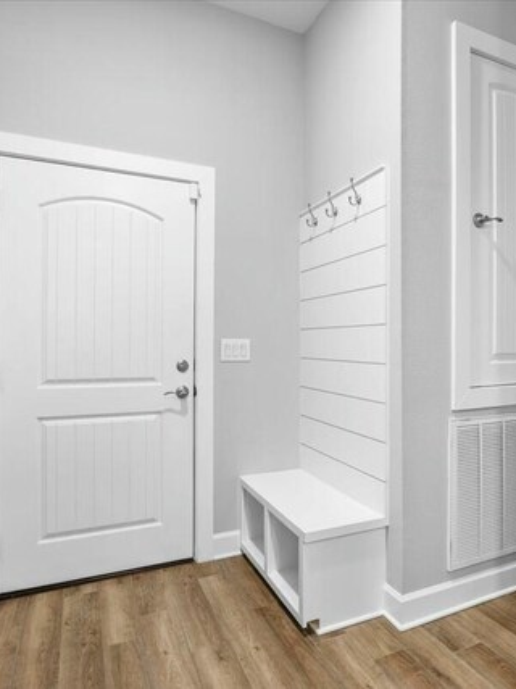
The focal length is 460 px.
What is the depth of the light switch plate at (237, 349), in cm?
254.7
